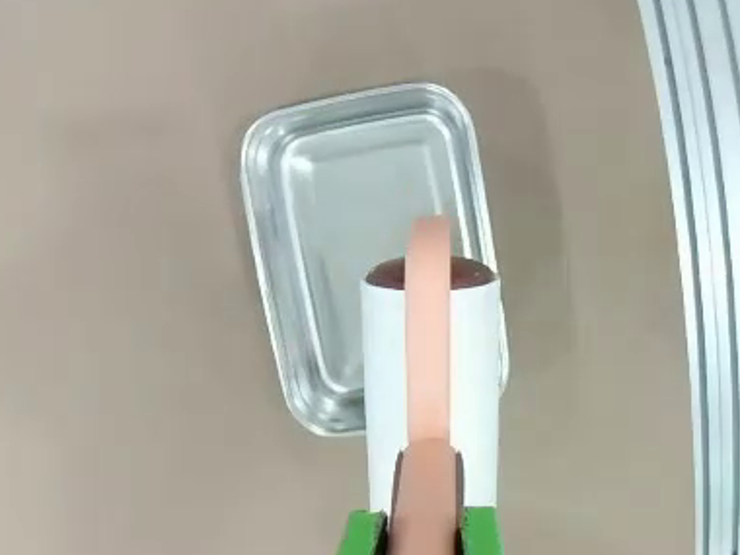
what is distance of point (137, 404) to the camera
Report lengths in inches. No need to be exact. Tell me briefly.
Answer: Point (137, 404) sits 18 inches from the camera.
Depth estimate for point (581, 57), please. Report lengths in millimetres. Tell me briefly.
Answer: Relative to the camera, point (581, 57) sits at a depth of 403 millimetres.
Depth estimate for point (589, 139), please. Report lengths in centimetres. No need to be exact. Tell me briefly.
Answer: Relative to the camera, point (589, 139) sits at a depth of 41 centimetres.
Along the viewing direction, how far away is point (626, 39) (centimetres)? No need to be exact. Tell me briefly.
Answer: Point (626, 39) appears at a camera distance of 40 centimetres.
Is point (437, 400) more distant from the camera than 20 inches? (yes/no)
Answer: No
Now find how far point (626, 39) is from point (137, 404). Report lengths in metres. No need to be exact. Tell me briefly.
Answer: The segment joining point (137, 404) and point (626, 39) has a length of 0.39 metres.
